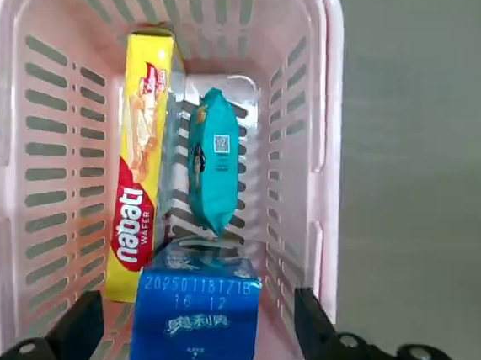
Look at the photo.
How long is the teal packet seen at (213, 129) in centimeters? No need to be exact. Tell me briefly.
About 12 cm.

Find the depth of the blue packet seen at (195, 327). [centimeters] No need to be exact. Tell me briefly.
Looks like 15 cm.

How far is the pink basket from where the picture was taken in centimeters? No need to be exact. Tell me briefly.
That's 25 cm.

